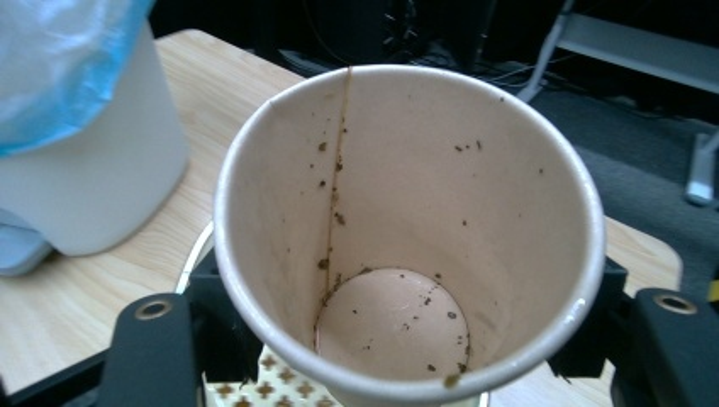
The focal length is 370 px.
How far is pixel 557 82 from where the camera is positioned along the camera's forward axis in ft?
6.326

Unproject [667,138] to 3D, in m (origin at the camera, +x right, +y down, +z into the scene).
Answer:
(1.401, -0.295, 1.661)

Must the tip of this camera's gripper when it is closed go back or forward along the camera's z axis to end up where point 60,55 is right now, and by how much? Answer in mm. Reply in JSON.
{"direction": "forward", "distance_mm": 102}

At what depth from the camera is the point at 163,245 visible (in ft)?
1.136

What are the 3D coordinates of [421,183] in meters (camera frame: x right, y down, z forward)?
(0.017, -0.005, 0.098)

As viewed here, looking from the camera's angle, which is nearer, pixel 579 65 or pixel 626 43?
pixel 626 43

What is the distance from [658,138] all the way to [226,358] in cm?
213.0

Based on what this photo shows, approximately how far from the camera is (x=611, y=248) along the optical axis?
0.371 m

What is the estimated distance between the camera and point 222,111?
0.500m

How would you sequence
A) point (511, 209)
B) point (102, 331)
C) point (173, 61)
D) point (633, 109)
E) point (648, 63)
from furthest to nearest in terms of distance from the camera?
point (633, 109), point (648, 63), point (173, 61), point (102, 331), point (511, 209)

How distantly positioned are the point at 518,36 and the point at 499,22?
17.3cm

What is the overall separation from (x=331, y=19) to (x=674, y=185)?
5.123ft

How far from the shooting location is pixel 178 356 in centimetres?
5.4

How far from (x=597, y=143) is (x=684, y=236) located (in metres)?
0.514

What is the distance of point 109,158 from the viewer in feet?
0.972

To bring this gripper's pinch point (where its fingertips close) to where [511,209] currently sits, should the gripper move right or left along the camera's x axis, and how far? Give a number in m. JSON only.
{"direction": "right", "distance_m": 0.026}

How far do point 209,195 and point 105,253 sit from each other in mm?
107

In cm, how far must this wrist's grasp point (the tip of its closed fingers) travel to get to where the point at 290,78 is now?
51.0

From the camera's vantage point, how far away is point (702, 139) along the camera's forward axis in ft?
5.297

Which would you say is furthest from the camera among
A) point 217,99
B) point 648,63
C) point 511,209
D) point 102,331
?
point 648,63

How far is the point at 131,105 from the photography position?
0.984 ft

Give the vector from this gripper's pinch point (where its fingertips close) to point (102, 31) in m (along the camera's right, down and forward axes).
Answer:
(-0.166, -0.112, 0.111)

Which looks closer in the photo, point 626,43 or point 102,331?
point 102,331

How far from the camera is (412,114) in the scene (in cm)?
8.8

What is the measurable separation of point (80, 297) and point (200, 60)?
42.4 cm

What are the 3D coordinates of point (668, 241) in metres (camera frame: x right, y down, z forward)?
(1.059, 0.131, 1.249)

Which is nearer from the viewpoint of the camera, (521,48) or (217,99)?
(217,99)
